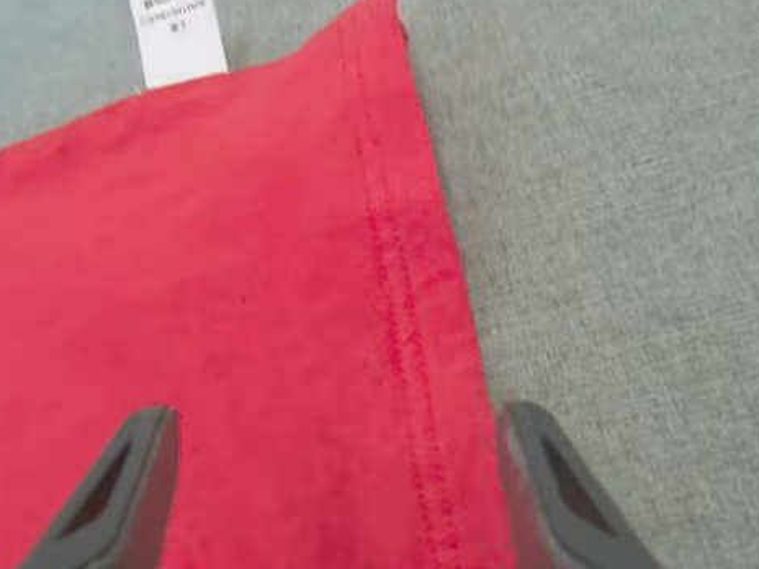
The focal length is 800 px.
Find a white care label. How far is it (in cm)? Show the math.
Position in the image: (170, 0)
Edge pixels: (138, 33), (216, 16)
Span in the image = √((216 - 138)² + (33 - 16)²) = 80 px
True span ≈ 2.4 cm
Distance = focal length · true span / span in the image = 800 · 2.4 / 80 = 24.0 cm
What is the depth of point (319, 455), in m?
0.168
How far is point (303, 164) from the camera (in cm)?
20.3
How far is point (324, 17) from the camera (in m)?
0.249
